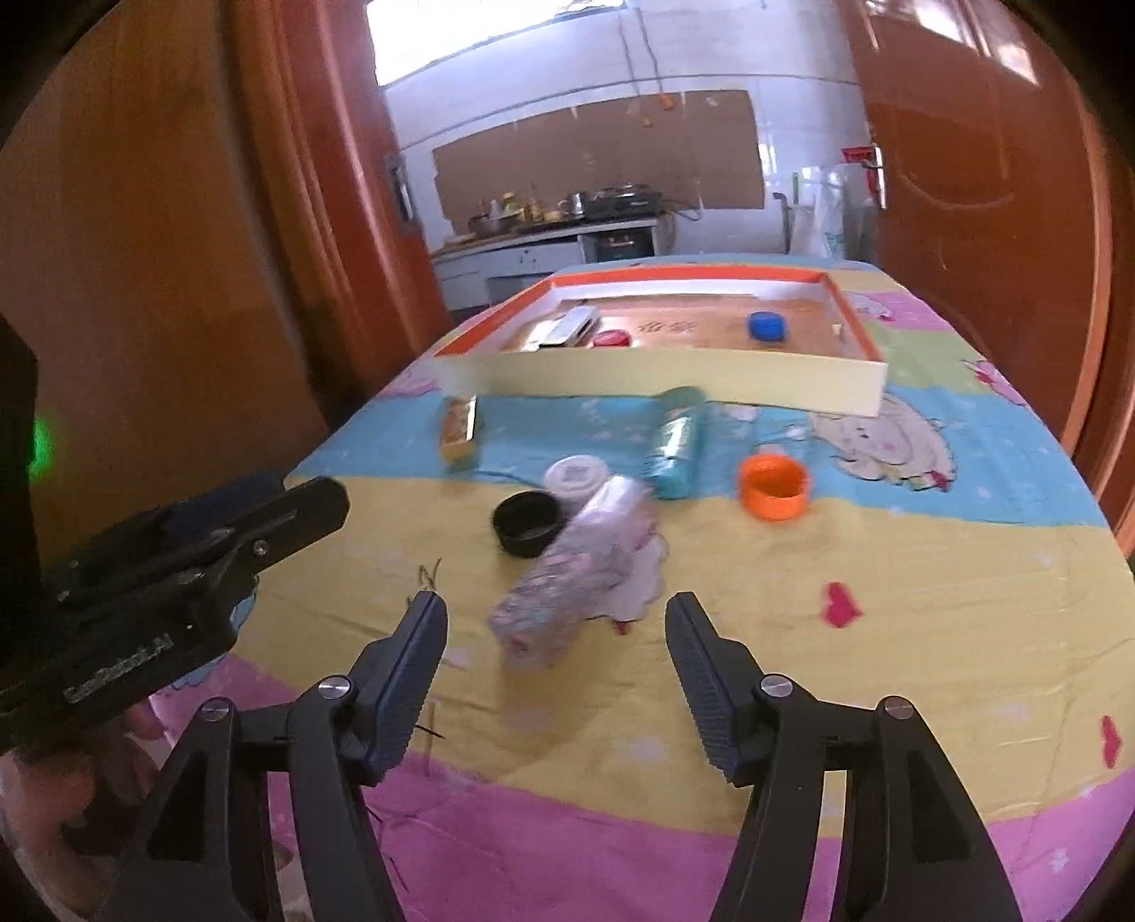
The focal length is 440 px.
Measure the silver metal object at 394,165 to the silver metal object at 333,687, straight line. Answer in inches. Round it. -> 19 inches
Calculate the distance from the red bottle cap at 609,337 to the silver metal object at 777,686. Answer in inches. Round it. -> 11 inches
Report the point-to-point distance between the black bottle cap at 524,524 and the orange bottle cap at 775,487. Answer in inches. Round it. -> 4 inches
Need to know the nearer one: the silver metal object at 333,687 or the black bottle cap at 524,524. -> The silver metal object
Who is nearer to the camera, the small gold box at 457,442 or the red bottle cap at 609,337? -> The small gold box
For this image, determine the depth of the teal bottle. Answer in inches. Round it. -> 7 inches
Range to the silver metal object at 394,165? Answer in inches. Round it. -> 14 inches
